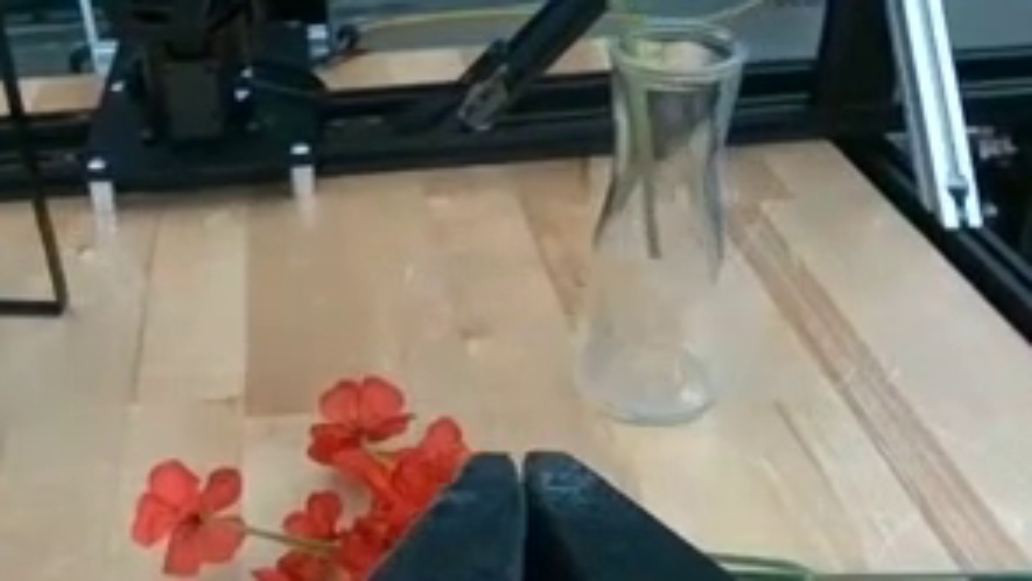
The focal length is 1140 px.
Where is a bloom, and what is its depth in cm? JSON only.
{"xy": [183, 509], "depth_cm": 35.7}
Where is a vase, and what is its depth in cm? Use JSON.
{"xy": [673, 57], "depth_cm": 37.6}
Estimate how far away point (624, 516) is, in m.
0.087
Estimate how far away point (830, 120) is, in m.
0.640
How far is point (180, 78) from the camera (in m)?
0.591
